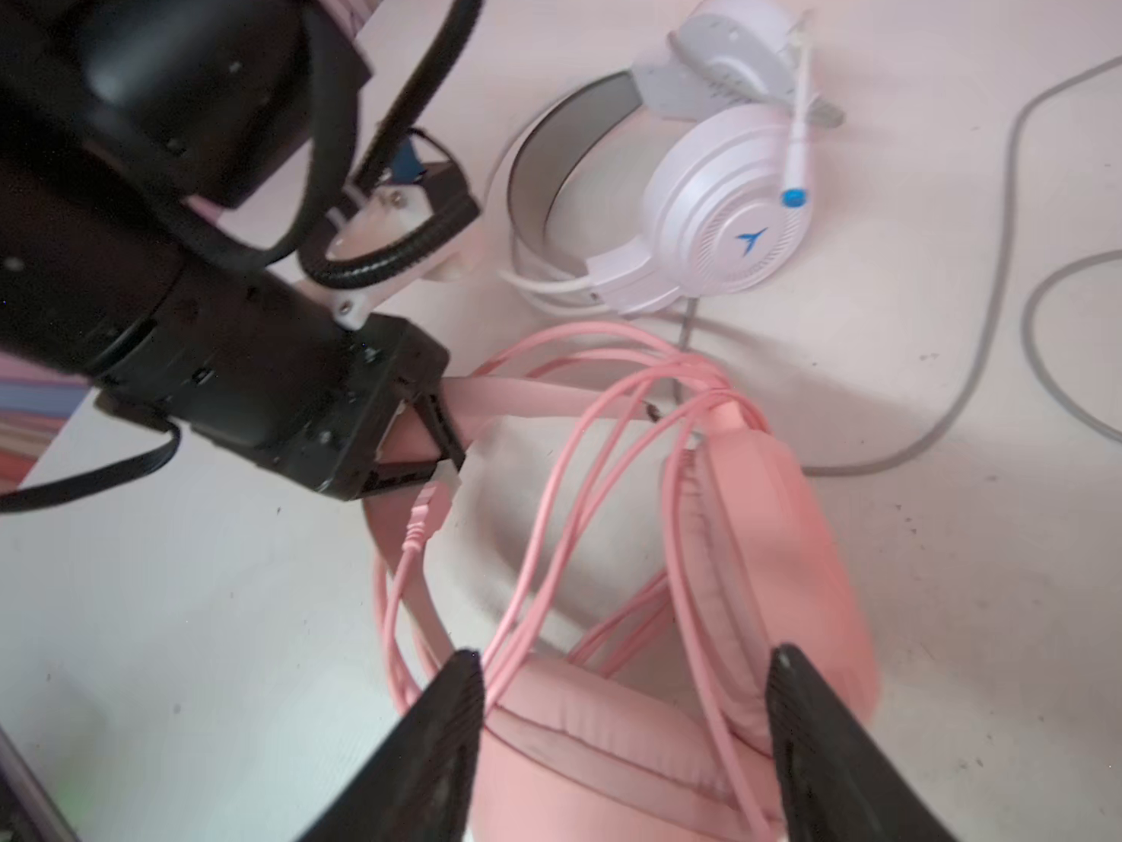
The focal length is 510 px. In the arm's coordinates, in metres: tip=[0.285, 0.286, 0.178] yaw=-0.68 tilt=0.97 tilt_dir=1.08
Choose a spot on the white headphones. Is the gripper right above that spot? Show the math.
White headphones: at (727, 75)
Spot straight below the gripper: (719, 669)
Error right in the picture ≈ 0.041 m
Error up in the picture ≈ 0.271 m
Picture right, in the arm's axes = (cos(yaw), sin(yaw)) = (cos(-0.68), sin(-0.68)) = (0.778, -0.629)
Picture up, in the arm's axes = (-sin(yaw), cos(yaw)) = (0.629, 0.778)
Move = error right × picture right + error up × picture up = 0.041 × (0.778, -0.629) + 0.271 × (0.629, 0.778) = (0.202, 0.185) m
Target = tip + move = (0.285, 0.286) + (0.202, 0.185) = (0.487, 0.471) m
Distance to move = √(0.202² + 0.185²) = 0.274 m
Lined up (within 0.02 m)? 0.274 ≥ 0.02, so no
